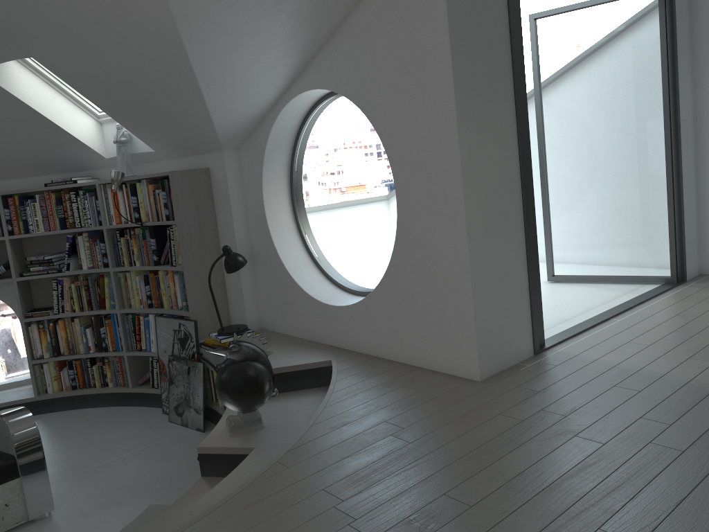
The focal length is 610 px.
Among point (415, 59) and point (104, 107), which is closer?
point (415, 59)

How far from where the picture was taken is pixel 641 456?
239 centimetres

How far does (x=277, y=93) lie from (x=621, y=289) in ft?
10.4

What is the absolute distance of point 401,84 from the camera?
3433mm

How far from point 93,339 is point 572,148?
2353 centimetres

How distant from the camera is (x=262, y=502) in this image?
236 cm

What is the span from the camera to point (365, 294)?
440 cm

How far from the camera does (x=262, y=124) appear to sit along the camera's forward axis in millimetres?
4558

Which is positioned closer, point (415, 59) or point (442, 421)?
point (442, 421)

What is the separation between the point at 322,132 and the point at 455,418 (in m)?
30.2

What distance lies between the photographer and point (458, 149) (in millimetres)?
3200

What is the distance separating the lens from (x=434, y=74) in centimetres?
324

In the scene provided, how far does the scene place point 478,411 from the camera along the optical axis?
2.97m

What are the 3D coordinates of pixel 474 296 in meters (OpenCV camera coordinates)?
(0.65, 0.27, 3.31)

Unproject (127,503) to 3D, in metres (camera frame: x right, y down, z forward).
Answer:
(-1.43, 1.61, 3.86)

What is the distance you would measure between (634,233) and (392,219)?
32.9ft

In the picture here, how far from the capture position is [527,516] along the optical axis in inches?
82.1

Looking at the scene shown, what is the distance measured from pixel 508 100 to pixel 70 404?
15.5 ft

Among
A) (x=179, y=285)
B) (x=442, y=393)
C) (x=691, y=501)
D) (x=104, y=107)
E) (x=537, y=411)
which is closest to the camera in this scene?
(x=691, y=501)

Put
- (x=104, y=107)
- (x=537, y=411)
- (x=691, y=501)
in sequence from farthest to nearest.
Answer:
(x=104, y=107) → (x=537, y=411) → (x=691, y=501)

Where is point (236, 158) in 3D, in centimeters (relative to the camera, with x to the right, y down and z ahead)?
(-94, -71, 488)

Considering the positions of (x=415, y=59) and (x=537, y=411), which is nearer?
(x=537, y=411)

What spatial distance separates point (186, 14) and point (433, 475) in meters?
2.47
